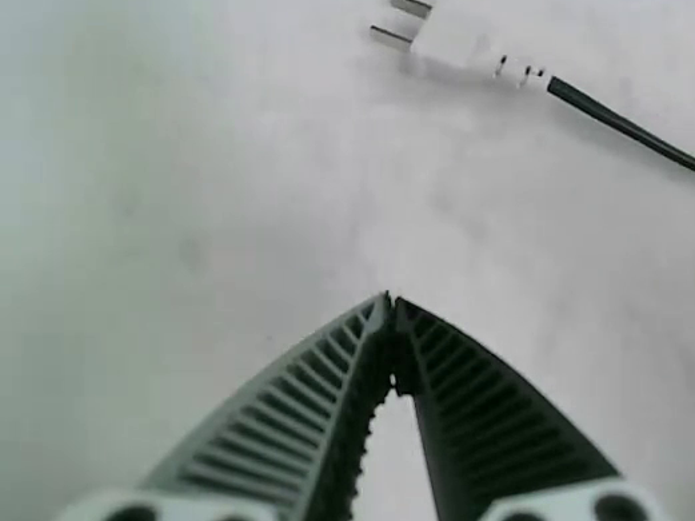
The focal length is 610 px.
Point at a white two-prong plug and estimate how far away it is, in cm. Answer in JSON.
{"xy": [455, 47], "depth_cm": 15.4}
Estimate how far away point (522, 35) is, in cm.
16.0
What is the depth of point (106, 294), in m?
0.168
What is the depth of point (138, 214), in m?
0.169
